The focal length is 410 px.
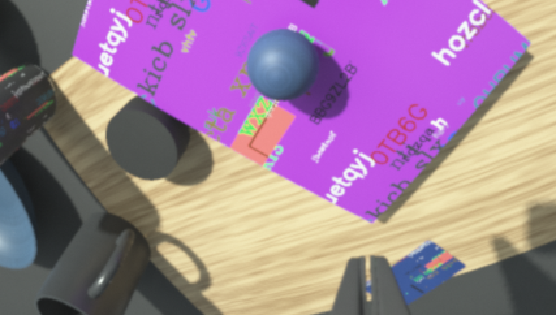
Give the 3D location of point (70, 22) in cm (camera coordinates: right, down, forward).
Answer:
(-15.6, -9.5, 26.9)

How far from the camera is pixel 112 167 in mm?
334

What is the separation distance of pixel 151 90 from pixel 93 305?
0.174 meters

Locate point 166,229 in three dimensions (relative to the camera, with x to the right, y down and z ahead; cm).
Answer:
(-10.3, 6.5, 36.4)

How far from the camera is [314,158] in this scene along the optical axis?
274 mm

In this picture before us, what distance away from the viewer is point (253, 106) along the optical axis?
260 mm

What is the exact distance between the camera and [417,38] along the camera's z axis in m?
0.218

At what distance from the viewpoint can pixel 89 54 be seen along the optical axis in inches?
10.20

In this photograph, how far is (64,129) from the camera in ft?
1.058

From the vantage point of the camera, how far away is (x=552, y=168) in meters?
0.267

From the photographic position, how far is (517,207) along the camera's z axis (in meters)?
0.292
